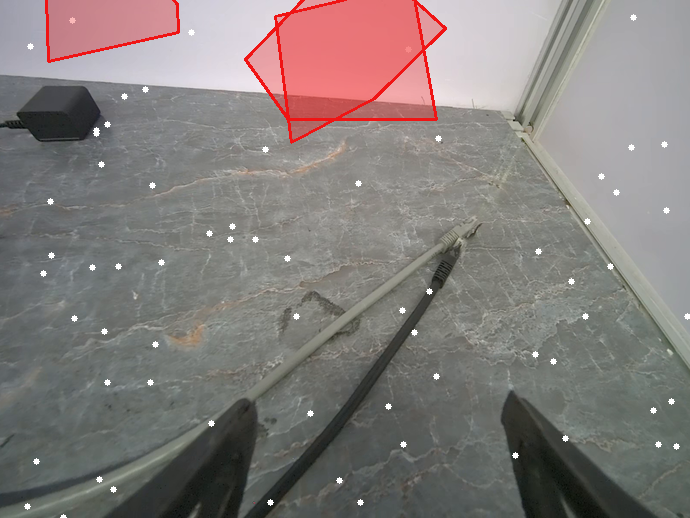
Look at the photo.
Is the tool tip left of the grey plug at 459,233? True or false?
true
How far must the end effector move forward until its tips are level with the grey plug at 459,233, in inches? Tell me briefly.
That'd be 6.0 inches.
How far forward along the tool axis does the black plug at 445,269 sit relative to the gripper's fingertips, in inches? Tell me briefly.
Estimated 4.7 inches.
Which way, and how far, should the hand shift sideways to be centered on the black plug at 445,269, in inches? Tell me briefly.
2.0 inches right, approximately.
